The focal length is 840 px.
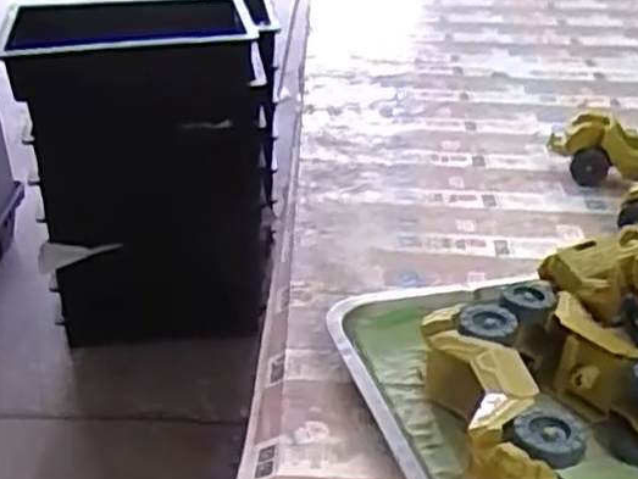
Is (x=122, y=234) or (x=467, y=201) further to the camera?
(x=122, y=234)

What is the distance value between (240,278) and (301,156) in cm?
86.9

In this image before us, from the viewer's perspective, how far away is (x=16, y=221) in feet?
7.372

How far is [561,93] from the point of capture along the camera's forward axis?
115.9 cm

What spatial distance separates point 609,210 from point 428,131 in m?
0.273

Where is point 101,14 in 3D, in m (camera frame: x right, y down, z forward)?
(-0.442, -0.458, 1.709)

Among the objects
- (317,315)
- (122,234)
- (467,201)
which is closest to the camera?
(317,315)

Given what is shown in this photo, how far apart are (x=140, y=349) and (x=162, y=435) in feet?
1.070

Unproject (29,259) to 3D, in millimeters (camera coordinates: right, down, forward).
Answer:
(-791, 53, 2253)

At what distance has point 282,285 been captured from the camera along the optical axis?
2.442 feet

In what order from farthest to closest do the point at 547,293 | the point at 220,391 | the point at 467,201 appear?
the point at 220,391
the point at 467,201
the point at 547,293

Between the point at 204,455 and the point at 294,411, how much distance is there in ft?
3.368

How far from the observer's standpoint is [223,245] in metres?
1.775

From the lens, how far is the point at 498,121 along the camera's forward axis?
3.597 ft

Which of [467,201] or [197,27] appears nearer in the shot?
[467,201]

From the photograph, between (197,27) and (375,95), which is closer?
(375,95)

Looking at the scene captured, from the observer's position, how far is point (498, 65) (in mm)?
1277

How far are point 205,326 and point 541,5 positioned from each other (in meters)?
0.946

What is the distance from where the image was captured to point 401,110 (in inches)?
43.98

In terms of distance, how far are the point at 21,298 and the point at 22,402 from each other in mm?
297

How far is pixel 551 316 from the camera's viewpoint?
1.952ft

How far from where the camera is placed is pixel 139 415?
1.661 metres

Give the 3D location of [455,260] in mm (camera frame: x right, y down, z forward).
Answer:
(123, 19, 772)
